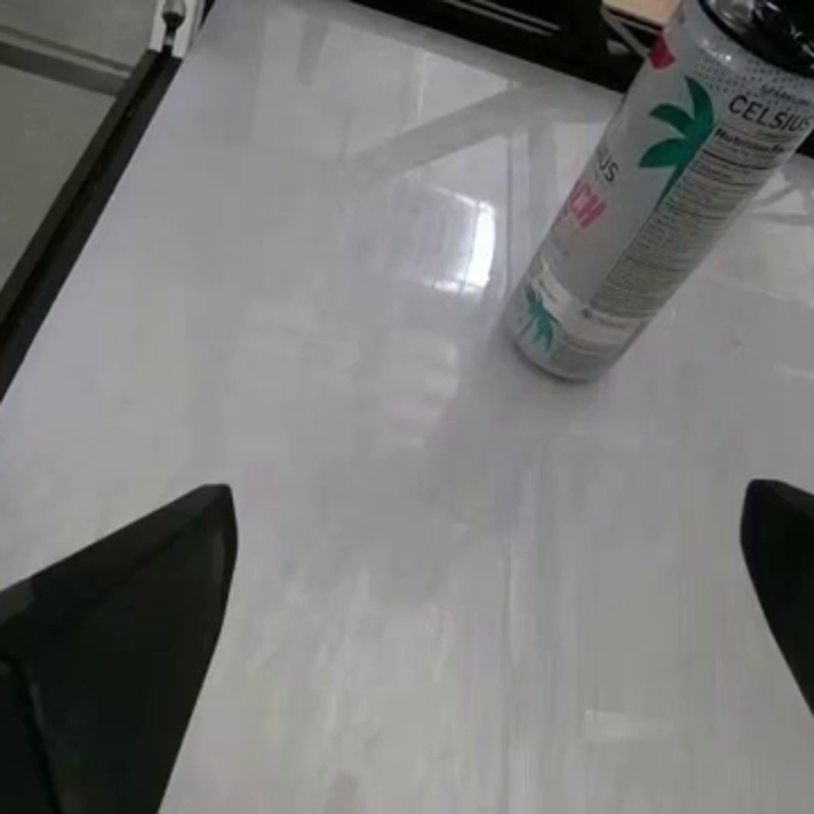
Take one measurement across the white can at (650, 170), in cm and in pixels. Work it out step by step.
Actual span ≈ 5.1 cm
Edge pixels: (602, 137), (727, 223)
Span in the image = √((727 − 602)² + (223 − 137)²) = 152 px
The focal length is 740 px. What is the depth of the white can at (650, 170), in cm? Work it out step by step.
Distance from the camera = focal length × actual span ÷ span in the image = 740 × 5.1 ÷ 152 = 24.8 cm
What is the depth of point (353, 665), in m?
0.241
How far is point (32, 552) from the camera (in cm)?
23.3
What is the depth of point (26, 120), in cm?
134.5
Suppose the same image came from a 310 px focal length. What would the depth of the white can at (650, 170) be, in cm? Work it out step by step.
Distance from the camera = focal length × actual span ÷ span in the image = 310 × 5.1 ÷ 152 = 10.4 cm
